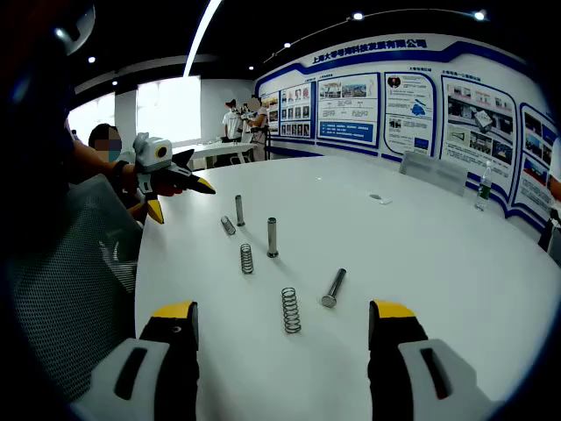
**Is a display wall in the frame? Return JSON.**
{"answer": true}

